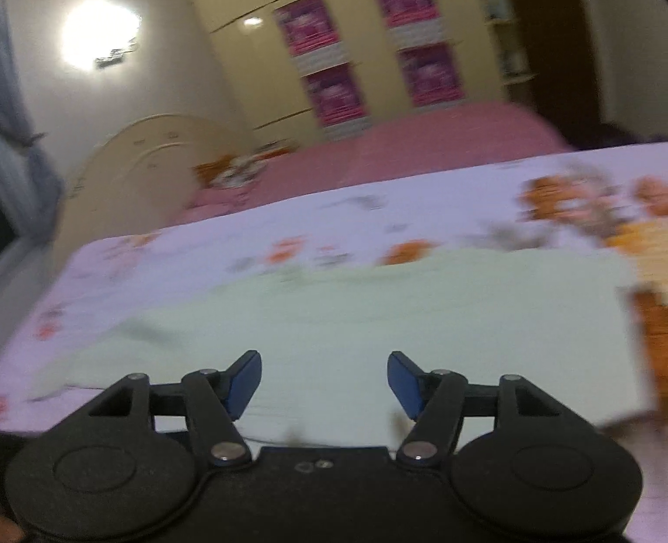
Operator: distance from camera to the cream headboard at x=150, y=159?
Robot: Estimated at 1.49 m.
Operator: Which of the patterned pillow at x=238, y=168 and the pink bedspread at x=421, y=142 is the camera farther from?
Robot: I think the patterned pillow.
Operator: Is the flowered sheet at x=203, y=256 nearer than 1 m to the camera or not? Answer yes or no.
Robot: yes
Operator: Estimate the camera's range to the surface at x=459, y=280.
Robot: The camera is 0.27 m from the surface at x=459, y=280.
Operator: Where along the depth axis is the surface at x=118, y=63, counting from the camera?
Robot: Approximately 1.27 m.
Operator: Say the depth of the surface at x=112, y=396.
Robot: Somewhere near 0.07 m.
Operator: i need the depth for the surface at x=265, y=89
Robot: Roughly 2.26 m from the viewpoint.
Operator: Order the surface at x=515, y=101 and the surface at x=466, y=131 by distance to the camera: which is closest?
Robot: The surface at x=466, y=131.
